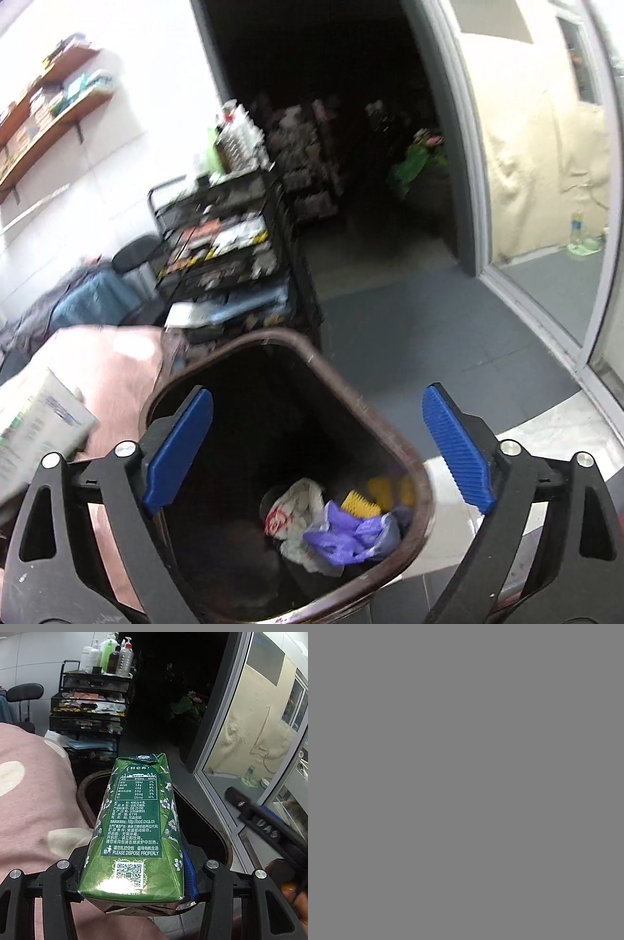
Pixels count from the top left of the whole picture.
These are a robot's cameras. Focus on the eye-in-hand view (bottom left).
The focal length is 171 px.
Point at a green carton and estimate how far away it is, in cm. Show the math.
Location: (137, 830)
Edges: (92, 835), (179, 830)
Size in the image = sqrt((179 - 92)^2 + (835 - 830)^2) = 87 px
Actual size: about 4.6 cm
Distance from the camera = focal length * actual size / size in the image = 171 * 4.6 / 87 = 9.0 cm
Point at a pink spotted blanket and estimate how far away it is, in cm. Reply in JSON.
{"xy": [8, 802], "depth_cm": 16.8}
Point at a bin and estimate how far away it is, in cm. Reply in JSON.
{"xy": [204, 825], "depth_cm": 31.9}
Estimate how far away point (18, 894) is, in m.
0.049
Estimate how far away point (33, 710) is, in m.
1.027
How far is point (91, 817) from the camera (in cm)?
25.5
